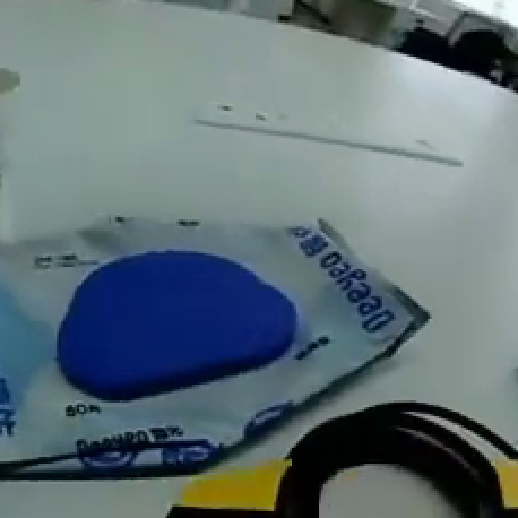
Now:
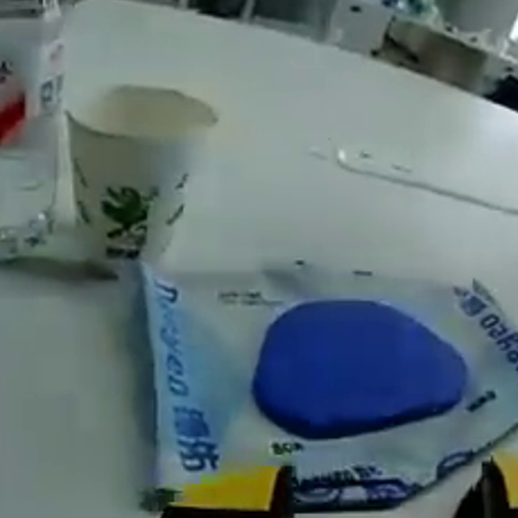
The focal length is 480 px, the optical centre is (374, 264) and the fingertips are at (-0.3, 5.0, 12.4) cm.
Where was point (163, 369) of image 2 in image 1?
out of view
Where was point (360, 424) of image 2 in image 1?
[164, 381]
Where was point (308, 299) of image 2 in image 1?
[125, 255]
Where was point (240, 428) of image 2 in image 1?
[39, 393]
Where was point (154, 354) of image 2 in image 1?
out of view
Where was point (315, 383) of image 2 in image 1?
[120, 341]
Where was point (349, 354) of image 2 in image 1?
[158, 307]
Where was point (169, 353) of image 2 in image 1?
out of view
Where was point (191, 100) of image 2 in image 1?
[4, 71]
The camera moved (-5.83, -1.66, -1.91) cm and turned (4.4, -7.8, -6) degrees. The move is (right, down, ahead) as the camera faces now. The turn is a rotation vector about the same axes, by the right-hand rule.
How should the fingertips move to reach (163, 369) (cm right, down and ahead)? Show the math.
In image 1: out of view, so can't triangulate
Depth ≈ 16.9 cm
Right of the camera ≈ -8.1 cm
Down from the camera ≈ 4.1 cm
Offset = (right, down, depth) − fingertips = (-8.1, 4.1, 16.9) − (-0.3, 5.0, 12.4) = (-7.8, -0.9, 4.5) cm
Would the fingertips close on that exact spot? no
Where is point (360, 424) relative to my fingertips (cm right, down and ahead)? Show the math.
In image 1: (164, 381)
Lens distortion: too large to triangulate
Depth ≈ 19.6 cm
Right of the camera ≈ -0.6 cm
Down from the camera ≈ 6.8 cm
Offset = (right, down, depth) − fingertips = (-0.6, 6.8, 19.6) − (-0.3, 5.0, 12.4) = (-0.3, 1.8, 7.2) cm
Would the fingertips close on that exact spot? no
